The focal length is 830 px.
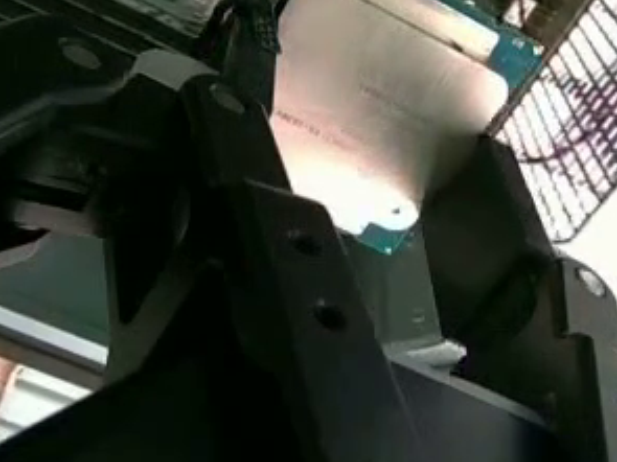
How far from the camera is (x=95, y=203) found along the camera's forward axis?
10.8cm

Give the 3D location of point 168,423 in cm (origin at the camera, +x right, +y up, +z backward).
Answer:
(-1.2, -1.7, -7.3)

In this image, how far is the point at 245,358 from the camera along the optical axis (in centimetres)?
8.0

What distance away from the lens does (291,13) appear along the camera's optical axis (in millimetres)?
142

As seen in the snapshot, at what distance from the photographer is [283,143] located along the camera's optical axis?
157 mm

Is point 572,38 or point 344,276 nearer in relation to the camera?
point 344,276

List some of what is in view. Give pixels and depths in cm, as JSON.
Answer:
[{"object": "cpu", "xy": [375, 88], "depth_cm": 15.0}]

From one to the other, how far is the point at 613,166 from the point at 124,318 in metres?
0.165

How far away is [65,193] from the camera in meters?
0.106

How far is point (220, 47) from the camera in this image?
0.141 m

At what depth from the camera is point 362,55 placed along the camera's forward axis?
0.478 feet

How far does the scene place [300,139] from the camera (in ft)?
0.512

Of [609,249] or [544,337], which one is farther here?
[609,249]

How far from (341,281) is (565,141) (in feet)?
0.666

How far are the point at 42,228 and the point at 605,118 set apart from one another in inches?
7.61

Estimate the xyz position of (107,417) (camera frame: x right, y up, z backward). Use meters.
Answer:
(-0.017, -0.016, -0.071)

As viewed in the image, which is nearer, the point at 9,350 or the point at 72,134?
the point at 72,134

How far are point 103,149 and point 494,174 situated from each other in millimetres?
73
